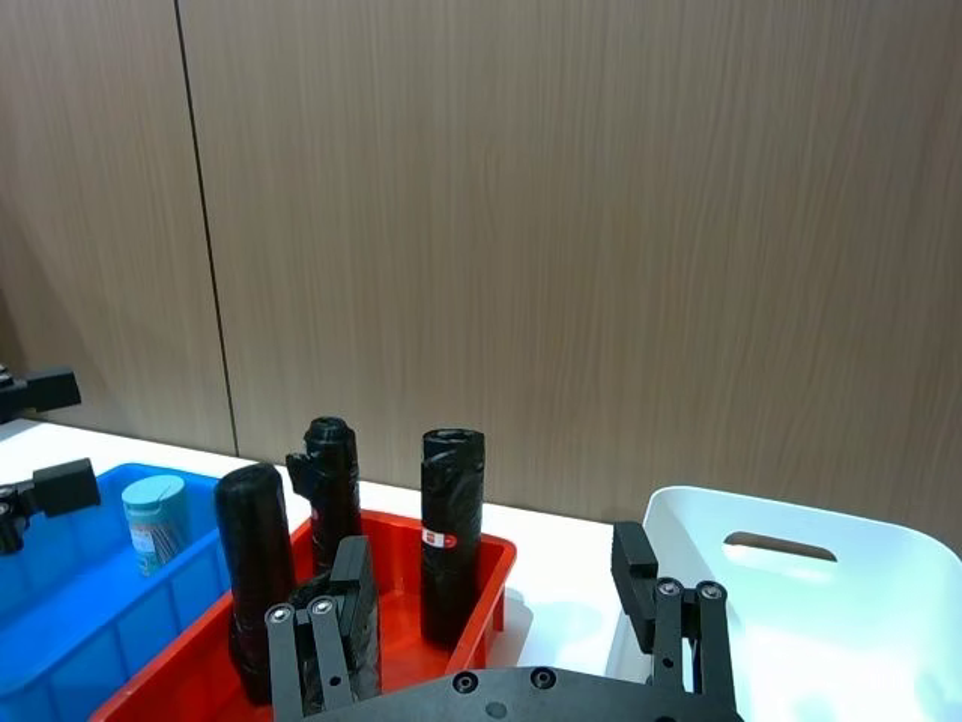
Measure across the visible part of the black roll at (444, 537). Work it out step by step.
Real span ≈ 4.1 cm
Opposite edges: (423, 537), (478, 537)
Span in the image = 478 − 423 = 55 px
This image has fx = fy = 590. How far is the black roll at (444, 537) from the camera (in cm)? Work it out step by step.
Distance = focal length × real span ÷ span in the image = 590 × 4.1 ÷ 55 = 44.0 cm
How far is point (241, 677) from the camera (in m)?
0.395
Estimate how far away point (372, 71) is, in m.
0.550
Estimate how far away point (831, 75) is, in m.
0.432
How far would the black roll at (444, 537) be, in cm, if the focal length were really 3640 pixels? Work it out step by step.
Distance = focal length × real span ÷ span in the image = 3640 × 4.1 ÷ 55 = 271.3 cm
